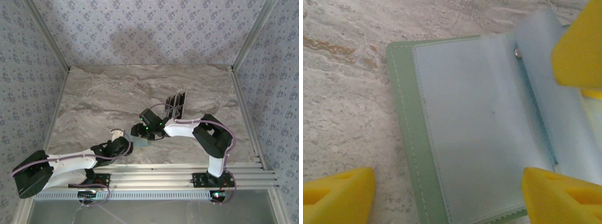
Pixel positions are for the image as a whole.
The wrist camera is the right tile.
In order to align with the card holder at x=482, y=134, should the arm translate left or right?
Right, that's it.
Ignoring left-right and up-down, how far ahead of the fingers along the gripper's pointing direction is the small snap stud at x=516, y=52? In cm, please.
Still 4.8 cm.
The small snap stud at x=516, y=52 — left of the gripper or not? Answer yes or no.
no
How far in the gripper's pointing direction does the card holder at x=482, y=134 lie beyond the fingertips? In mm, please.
Roughly 19 mm.
